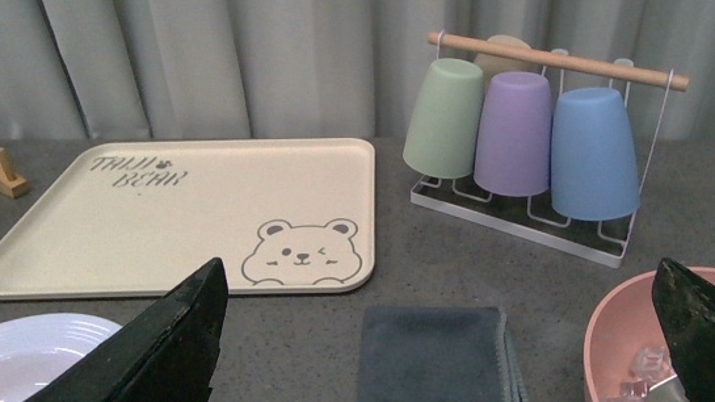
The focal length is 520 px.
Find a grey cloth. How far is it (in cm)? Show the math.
Position in the image: (442, 398)
Opposite edges: (358, 384), (522, 386)
Size in the image = √((522 − 358)² + (386 − 384)²) = 164 px
Actual size ≈ 12.2 cm
Depth = focal length × actual size / size in the image = 520 × 12.2 / 164 = 38.7 cm
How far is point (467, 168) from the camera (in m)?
0.54
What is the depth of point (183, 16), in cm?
63.0
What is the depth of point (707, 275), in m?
0.36
